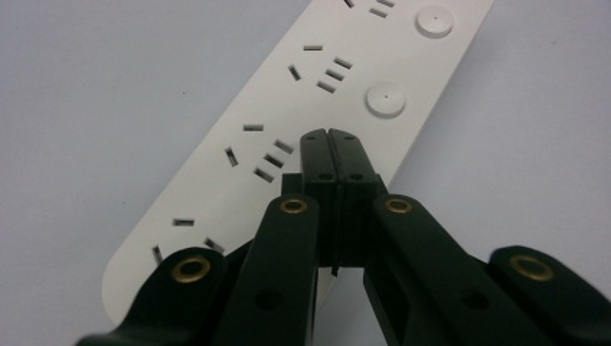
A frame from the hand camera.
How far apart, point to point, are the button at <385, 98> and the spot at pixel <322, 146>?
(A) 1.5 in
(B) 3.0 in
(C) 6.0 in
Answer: A
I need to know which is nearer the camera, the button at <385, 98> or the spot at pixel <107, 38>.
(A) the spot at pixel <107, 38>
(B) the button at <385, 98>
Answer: B
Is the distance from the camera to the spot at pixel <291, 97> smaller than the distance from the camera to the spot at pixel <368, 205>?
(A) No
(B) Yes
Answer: A
